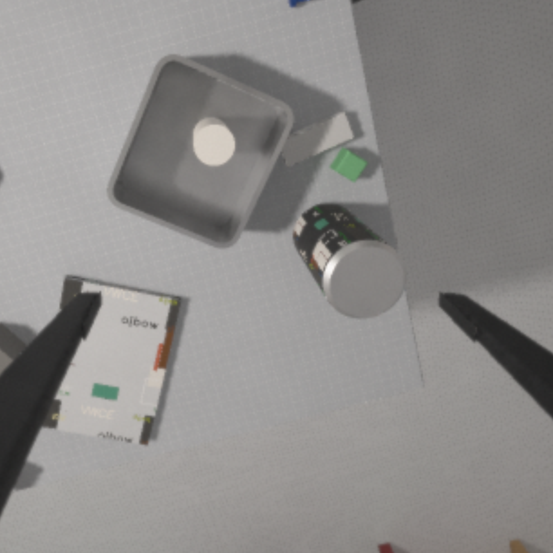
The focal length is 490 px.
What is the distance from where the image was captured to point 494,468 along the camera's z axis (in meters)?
1.697

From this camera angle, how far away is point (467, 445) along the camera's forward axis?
164.8cm

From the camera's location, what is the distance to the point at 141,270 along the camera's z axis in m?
0.488

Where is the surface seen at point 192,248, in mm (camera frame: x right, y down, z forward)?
(-87, -30, 488)

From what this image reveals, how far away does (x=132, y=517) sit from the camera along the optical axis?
5.136 ft

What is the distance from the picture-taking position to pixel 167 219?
42.2 cm

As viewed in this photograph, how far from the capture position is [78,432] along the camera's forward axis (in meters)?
0.539

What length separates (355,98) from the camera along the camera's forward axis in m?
0.456

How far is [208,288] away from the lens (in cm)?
50.8
